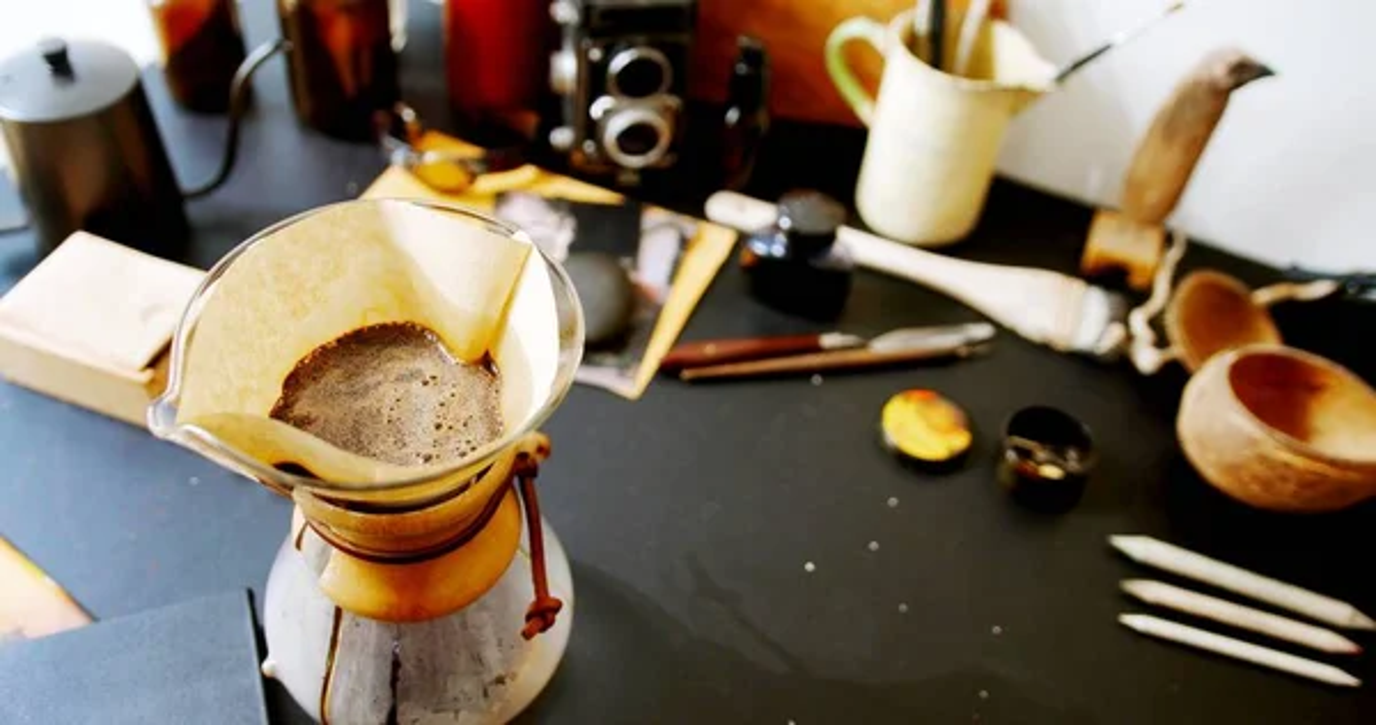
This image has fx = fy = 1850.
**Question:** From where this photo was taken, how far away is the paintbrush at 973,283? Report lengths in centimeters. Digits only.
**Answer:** 95.6

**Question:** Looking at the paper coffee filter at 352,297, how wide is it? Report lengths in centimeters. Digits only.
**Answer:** 15.0

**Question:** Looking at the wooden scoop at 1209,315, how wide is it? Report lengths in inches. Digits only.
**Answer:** 2.5

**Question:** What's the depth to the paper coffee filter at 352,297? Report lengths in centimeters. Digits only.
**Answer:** 75.7

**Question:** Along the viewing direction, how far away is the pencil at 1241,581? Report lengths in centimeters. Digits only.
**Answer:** 84.7

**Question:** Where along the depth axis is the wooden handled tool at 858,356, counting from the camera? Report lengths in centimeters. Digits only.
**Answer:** 92.3

